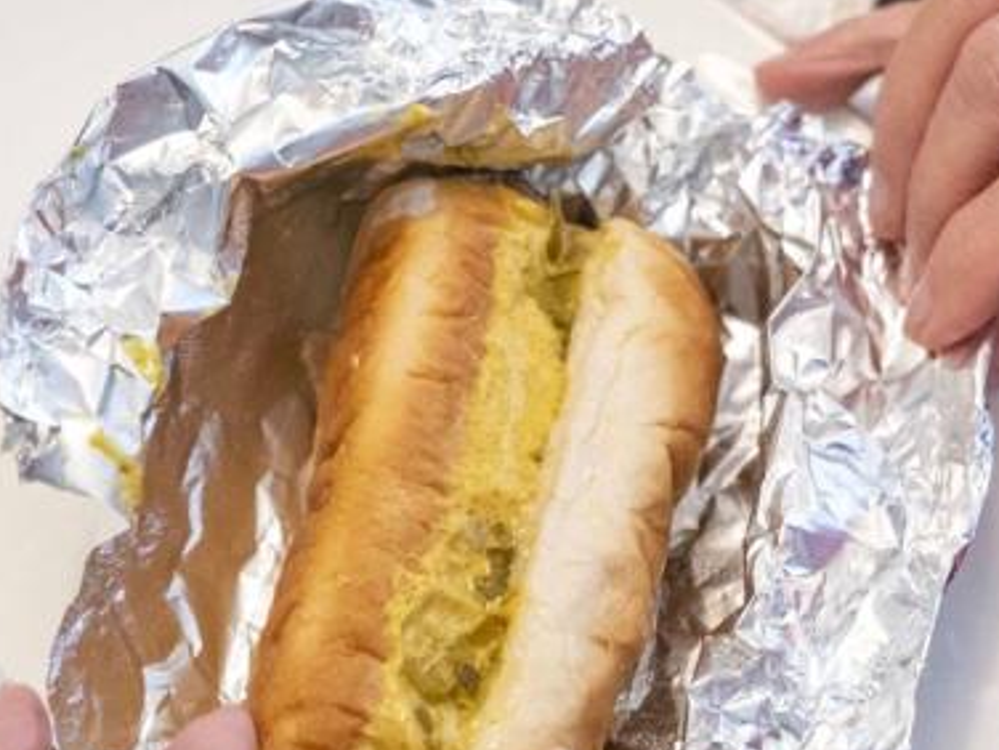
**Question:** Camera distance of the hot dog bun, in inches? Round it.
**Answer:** approx. 24 in

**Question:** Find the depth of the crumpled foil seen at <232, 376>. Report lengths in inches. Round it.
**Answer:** approx. 25 in

